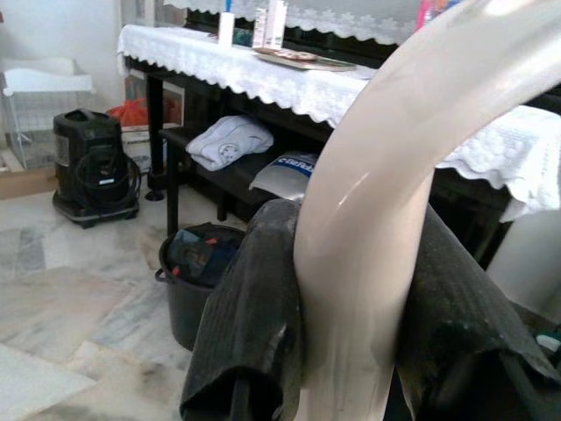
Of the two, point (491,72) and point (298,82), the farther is point (298,82).
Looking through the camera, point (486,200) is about 66.2 cm away.
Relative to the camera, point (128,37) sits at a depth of 131.0 cm.
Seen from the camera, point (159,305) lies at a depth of 109.3 cm.
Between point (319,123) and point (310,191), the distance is 85.1 cm.
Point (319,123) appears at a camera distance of 88.6 cm.
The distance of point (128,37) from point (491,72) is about 150.9 cm.
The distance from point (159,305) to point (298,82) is 78.0 cm.
